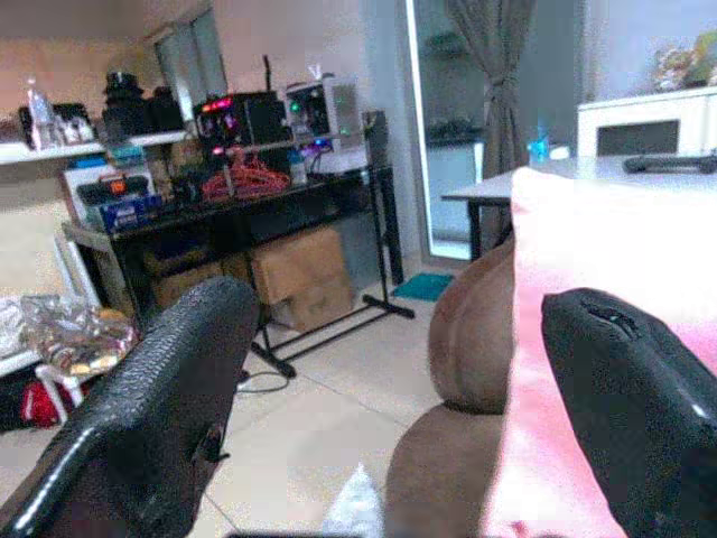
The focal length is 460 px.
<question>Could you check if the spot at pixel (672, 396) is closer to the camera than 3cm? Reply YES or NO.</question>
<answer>NO</answer>
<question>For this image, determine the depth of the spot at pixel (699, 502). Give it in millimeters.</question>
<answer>Depth: 62mm.</answer>
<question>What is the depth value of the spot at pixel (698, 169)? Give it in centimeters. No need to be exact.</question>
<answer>107cm, roughly.</answer>
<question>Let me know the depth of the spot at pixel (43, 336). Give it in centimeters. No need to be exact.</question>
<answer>It's about 153cm away.</answer>
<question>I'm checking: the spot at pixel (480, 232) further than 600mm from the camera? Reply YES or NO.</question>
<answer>YES</answer>
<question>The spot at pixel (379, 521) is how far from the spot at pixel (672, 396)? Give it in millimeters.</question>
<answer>About 761mm.</answer>
